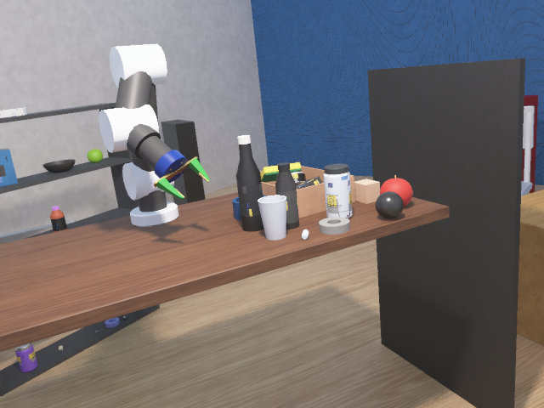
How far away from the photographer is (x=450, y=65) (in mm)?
1438

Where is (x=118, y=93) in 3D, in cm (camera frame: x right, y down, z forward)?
(-37.0, -26.8, 118.0)

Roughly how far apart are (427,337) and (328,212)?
0.855 m

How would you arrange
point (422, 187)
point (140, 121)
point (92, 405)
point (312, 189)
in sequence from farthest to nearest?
point (92, 405), point (422, 187), point (312, 189), point (140, 121)

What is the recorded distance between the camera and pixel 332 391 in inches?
70.89

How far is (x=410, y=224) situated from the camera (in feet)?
3.895

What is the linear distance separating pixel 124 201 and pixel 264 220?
1.580 m

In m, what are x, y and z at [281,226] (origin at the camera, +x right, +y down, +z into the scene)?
(0.022, 0.051, 1.118)

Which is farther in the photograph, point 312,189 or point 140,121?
point 312,189

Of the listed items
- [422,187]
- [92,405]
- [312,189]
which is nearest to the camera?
[312,189]

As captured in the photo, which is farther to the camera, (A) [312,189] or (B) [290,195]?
(A) [312,189]

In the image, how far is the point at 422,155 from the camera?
1620 mm

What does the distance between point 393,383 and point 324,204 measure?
886 millimetres

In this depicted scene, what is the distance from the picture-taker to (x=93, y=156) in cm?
230.5

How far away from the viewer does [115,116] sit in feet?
3.683

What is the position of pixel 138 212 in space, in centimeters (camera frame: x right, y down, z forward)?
(-36.8, 2.5, 135.3)

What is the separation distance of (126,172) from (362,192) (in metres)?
0.648

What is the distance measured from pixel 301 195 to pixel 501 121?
585 millimetres

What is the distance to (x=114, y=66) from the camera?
121.6 cm

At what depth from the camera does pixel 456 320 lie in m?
1.638

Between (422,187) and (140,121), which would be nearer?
(140,121)

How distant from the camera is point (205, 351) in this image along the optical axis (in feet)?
7.063

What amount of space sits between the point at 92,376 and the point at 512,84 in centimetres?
189.6
